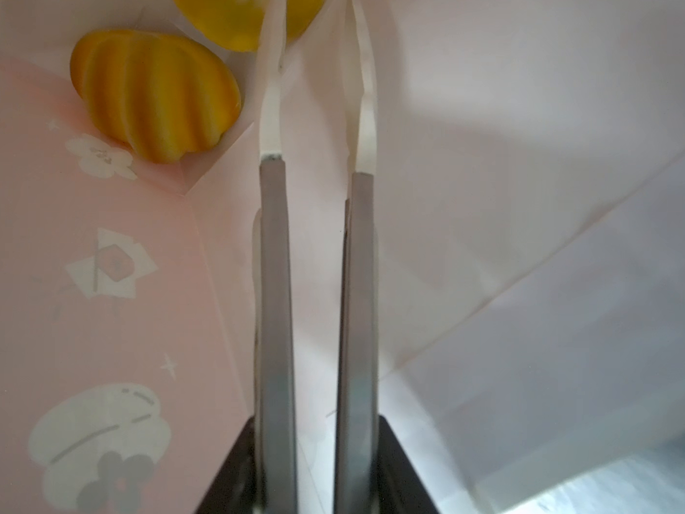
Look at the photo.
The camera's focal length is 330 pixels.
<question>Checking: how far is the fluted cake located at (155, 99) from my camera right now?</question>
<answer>178 millimeters</answer>
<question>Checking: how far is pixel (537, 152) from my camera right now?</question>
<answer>121 millimeters</answer>
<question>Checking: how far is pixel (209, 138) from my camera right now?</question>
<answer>194 millimeters</answer>
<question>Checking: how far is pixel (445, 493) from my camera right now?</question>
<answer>147 millimeters</answer>
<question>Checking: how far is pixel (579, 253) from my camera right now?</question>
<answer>122 millimeters</answer>
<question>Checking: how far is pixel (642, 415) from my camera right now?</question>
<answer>119 millimeters</answer>
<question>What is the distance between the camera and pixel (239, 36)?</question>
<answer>160 millimeters</answer>
